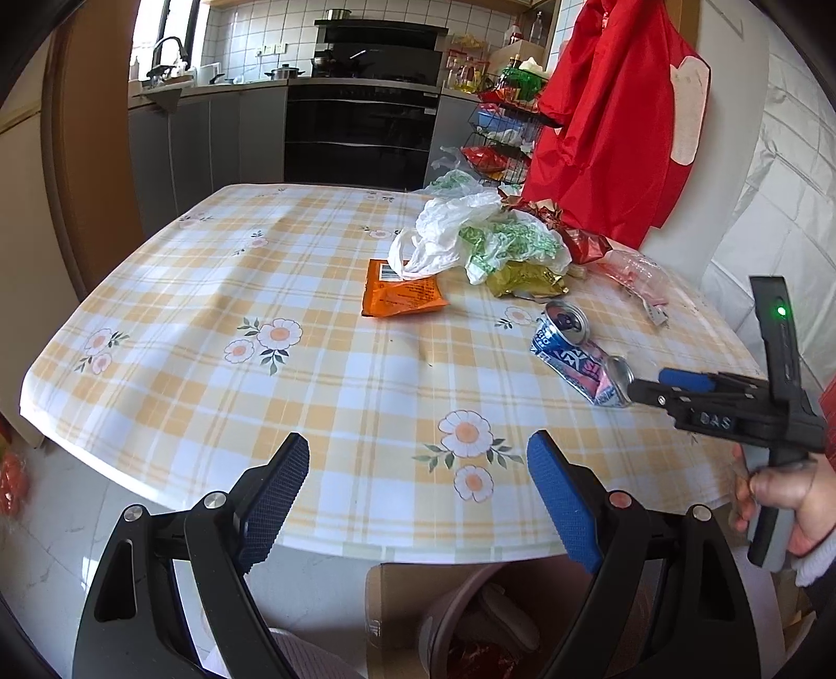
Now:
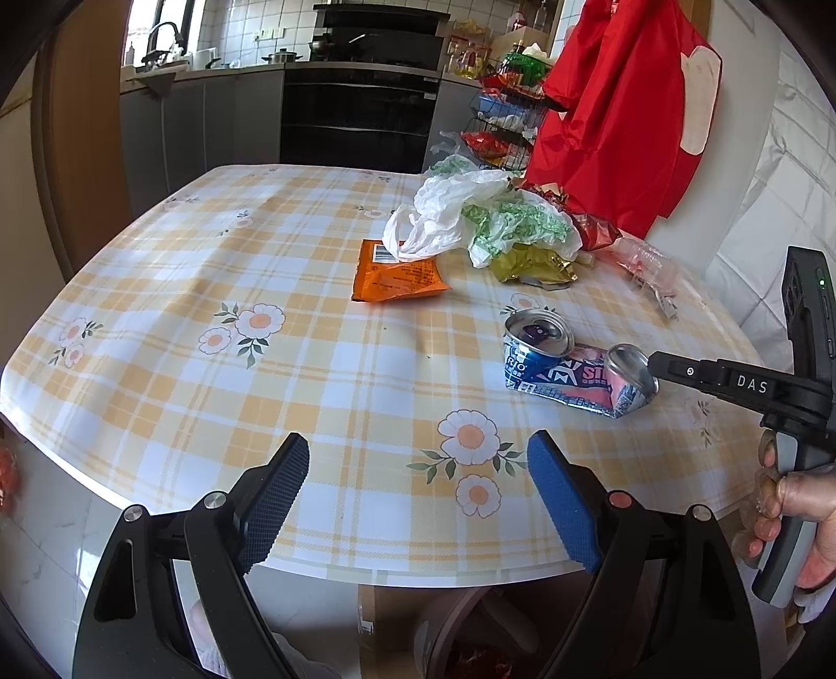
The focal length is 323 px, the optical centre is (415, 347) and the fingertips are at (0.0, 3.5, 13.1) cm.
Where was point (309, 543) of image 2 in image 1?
[328, 523]
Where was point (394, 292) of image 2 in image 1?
[399, 308]
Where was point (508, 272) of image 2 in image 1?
[502, 287]
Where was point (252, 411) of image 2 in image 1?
[276, 412]
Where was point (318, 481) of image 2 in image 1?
[336, 470]
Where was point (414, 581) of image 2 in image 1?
[418, 557]
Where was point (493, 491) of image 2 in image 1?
[487, 480]
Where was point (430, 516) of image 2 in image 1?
[431, 500]
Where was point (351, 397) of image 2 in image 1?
[363, 399]
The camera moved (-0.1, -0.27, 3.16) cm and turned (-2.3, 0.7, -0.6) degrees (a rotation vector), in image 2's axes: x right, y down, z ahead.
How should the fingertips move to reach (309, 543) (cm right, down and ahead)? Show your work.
Same point in image 1: (328, 523)
Lens distortion: too large to triangulate
Depth ≈ 12.9 cm
Right of the camera ≈ -5.2 cm
Down from the camera ≈ 9.5 cm
Offset = (right, down, depth) − fingertips = (-5.2, 9.5, 12.9) − (0.0, 3.5, 13.1) = (-5.2, 6.0, -0.2) cm
Between the fingers? no
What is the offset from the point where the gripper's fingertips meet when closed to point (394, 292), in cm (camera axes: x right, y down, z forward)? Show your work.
Same point in image 1: (399, 308)
Lens distortion: small
Corrected for the turn = (399, 308) rotated by (2.3, -0.7, 0.6) degrees = (395, 295)
Parallax in y = 295 − 292 = 3 px, too small to triangulate
Depth ≈ 25.8 cm
Right of the camera = (x − centre x) × depth / focal length = (394 − 415) × 25.8 / 323 = -1.7 cm
Down from the camera = (y − centre y) × depth / focal length = (292 − 347) × 25.8 / 323 = -4.4 cm
Offset = (right, down, depth) − fingertips = (-1.7, -4.4, 25.8) − (0.0, 3.5, 13.1) = (-1.7, -7.9, 12.7) cm
Between the fingers? no
